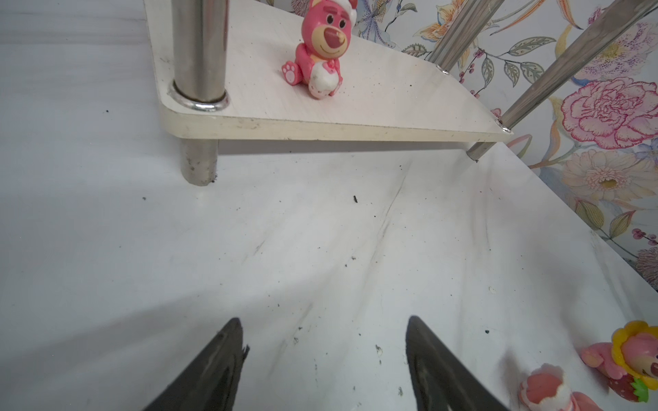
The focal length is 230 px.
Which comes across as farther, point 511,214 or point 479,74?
point 479,74

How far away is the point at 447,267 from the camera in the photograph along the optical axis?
0.233m

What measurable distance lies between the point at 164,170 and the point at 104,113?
6.6 cm

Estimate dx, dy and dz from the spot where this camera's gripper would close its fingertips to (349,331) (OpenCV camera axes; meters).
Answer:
(0.017, 0.033, 0.063)

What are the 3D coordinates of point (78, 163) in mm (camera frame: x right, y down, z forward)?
(-159, -22, 148)

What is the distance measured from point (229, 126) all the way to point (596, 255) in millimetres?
614

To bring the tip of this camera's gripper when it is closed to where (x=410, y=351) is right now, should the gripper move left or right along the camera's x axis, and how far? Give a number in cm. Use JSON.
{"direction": "right", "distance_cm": 3.4}

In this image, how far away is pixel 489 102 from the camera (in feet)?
2.176

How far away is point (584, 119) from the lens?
0.520m

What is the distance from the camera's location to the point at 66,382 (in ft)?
0.318

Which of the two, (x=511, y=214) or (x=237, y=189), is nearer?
(x=237, y=189)

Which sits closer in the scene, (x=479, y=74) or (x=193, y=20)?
(x=193, y=20)

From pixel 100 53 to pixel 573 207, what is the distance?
878 millimetres

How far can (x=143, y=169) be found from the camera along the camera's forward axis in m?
0.164

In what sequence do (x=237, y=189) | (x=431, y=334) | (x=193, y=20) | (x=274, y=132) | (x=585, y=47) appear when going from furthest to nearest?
1. (x=585, y=47)
2. (x=237, y=189)
3. (x=274, y=132)
4. (x=193, y=20)
5. (x=431, y=334)

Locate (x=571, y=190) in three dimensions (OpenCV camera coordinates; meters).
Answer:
(0.588, -0.019, 0.550)

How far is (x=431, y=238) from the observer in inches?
9.81

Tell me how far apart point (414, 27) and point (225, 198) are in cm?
73.9

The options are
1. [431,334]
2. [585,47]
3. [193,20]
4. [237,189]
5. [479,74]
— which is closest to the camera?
[431,334]

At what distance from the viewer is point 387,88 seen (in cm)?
26.9

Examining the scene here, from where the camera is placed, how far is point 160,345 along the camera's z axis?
11.5 cm

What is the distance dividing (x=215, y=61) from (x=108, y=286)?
12.2 centimetres

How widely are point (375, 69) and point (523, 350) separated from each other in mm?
316

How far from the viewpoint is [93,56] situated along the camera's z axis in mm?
204

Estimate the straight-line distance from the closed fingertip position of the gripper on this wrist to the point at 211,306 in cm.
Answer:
7.6

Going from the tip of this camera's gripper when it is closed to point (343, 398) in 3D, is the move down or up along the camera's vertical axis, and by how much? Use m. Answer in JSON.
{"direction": "down", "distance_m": 0.057}

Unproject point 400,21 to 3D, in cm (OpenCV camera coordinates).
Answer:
(20.1, -45.0, 62.1)
